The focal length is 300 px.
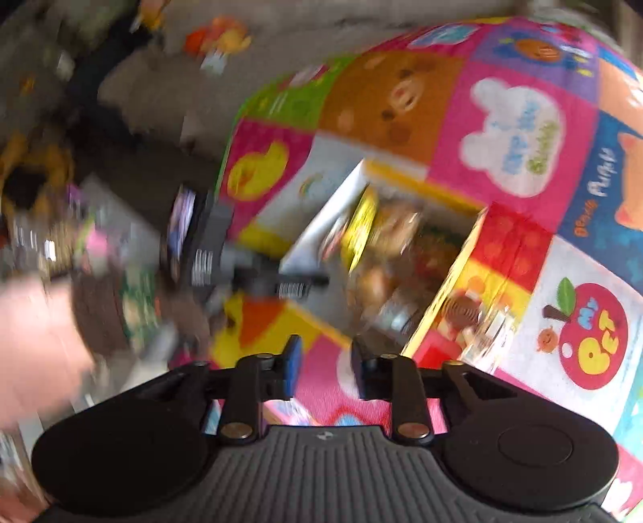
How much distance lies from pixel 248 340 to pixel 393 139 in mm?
350

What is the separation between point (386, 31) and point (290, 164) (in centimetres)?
77.0

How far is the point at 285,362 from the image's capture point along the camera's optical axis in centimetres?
10.0

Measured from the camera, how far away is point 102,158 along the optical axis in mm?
2054

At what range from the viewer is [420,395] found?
7.0cm

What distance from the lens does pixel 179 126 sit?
114.4 centimetres

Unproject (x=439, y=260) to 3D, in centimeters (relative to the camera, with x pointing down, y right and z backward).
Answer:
(-1.3, 13.4, -33.2)

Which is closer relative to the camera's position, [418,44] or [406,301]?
[406,301]

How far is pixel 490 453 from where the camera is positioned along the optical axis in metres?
0.045

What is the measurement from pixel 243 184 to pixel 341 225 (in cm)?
26.2

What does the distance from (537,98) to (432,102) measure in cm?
15.3

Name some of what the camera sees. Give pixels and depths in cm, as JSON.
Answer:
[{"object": "box", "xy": [434, 307], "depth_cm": 27.0}]

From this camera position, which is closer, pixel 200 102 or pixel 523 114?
pixel 523 114

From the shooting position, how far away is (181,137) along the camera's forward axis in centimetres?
106.4

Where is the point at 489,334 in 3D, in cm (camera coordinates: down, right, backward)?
(6.8, 17.8, -28.3)

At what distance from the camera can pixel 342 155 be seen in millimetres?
458

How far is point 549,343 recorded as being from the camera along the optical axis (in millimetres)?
267
